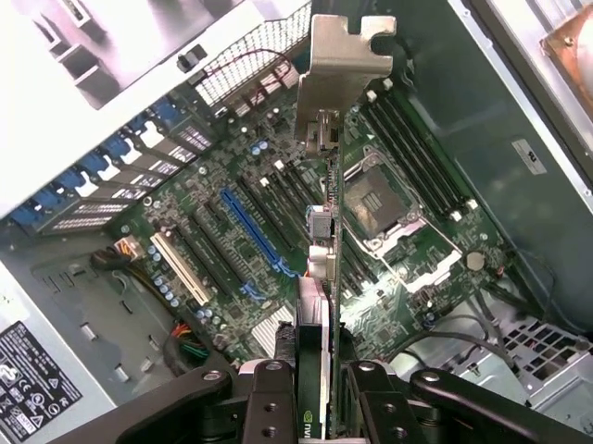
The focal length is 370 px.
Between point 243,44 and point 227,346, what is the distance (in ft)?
0.93

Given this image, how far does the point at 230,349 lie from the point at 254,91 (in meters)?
0.26

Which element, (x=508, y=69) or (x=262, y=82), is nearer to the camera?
(x=508, y=69)

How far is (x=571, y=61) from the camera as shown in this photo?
0.39 m

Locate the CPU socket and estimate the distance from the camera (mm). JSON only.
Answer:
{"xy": [379, 199], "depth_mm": 375}

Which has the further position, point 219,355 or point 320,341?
point 219,355

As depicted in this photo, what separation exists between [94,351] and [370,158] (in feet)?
0.96

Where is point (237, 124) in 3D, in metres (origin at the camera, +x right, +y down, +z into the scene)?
(-0.059, -0.103, 0.369)

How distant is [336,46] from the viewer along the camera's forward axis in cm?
10.6

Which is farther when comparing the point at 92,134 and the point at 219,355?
the point at 219,355

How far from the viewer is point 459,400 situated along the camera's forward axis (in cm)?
8.9

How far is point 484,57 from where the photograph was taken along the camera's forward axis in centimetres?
22.9

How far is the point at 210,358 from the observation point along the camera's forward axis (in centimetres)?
34.1

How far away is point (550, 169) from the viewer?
251 millimetres

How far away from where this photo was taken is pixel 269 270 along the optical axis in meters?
0.38

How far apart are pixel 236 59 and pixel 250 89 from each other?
8.7 cm

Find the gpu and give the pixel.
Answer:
(317, 277)

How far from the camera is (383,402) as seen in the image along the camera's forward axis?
8.4cm

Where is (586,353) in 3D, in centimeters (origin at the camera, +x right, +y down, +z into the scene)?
(25.0, 11.0, 31.1)
